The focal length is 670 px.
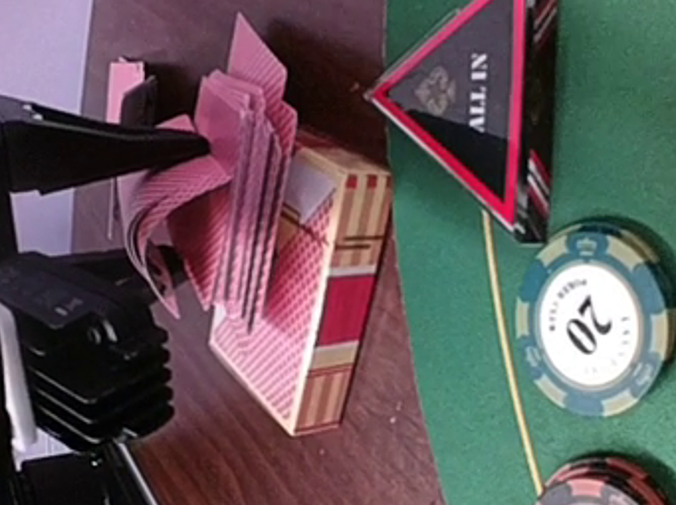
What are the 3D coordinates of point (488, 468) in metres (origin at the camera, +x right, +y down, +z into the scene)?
(0.041, 0.057, 0.170)

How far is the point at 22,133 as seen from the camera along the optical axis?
0.175 metres

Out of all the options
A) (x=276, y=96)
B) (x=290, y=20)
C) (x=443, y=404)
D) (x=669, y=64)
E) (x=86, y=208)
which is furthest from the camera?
(x=86, y=208)

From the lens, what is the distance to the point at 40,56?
0.496 m

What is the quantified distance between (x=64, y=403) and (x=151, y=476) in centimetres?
29.8

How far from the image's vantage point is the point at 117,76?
0.401 meters

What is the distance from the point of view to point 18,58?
1.595 feet

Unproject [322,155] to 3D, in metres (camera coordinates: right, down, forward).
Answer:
(-0.005, -0.029, 0.202)

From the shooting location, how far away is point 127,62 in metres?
0.388

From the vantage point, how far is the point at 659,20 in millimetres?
125

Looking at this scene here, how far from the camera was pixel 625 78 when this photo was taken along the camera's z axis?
5.23 inches

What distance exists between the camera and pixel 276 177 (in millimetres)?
207

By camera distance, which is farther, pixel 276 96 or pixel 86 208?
pixel 86 208

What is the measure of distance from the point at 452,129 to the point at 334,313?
0.071 meters

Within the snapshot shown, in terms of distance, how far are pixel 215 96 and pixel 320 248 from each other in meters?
0.072

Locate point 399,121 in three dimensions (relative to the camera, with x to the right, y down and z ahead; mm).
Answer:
(17, -35, 178)

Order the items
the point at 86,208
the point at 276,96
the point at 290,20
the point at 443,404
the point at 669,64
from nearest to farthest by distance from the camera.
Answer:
the point at 669,64 → the point at 443,404 → the point at 276,96 → the point at 290,20 → the point at 86,208

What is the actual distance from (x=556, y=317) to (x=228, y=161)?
121mm

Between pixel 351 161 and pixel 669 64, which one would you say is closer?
pixel 669 64

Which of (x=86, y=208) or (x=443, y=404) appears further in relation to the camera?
(x=86, y=208)

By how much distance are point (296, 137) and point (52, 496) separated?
1.089 ft

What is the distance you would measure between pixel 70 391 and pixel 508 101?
0.112 m

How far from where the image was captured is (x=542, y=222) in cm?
15.2
